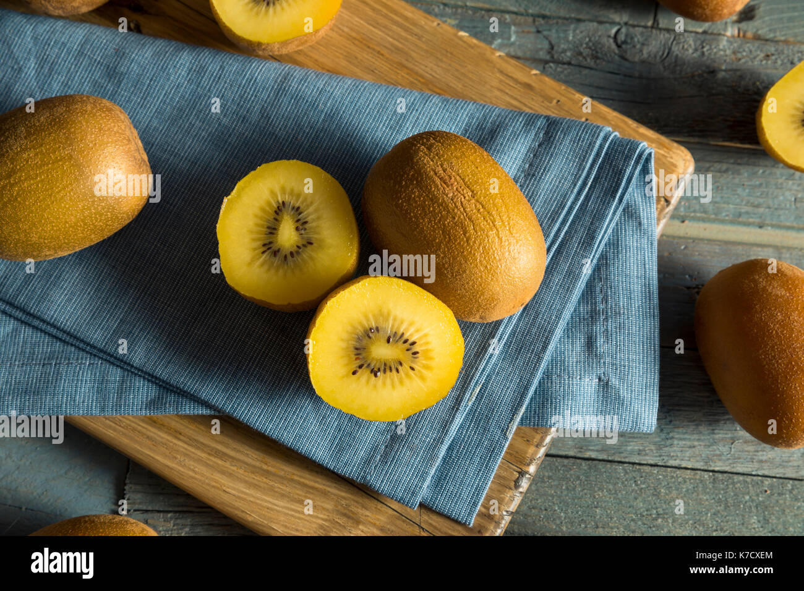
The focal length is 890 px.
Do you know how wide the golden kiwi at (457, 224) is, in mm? 50
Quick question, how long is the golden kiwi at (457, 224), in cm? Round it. 7
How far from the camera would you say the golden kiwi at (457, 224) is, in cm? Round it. 31
